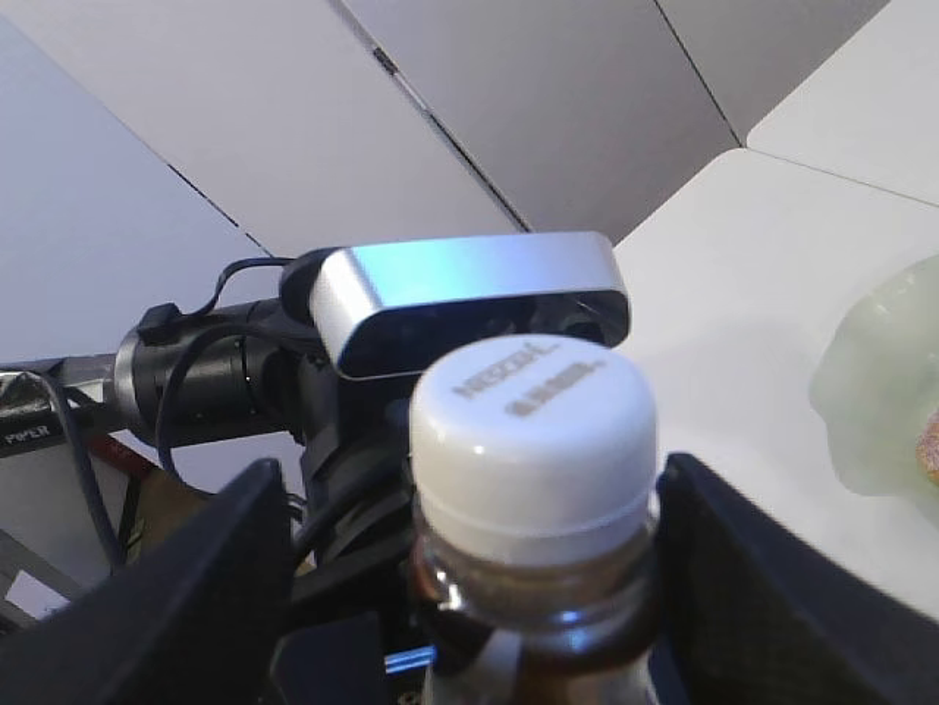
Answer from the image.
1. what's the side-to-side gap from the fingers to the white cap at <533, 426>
Right by 8mm
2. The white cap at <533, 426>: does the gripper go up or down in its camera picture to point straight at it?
Up
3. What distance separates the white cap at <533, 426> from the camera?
Approx. 91mm
